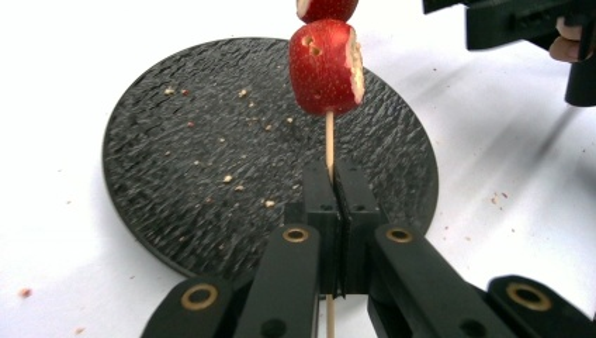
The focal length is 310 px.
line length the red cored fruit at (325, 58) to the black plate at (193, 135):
130 millimetres
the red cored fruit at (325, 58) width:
22 millimetres
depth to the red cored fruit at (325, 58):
91 millimetres
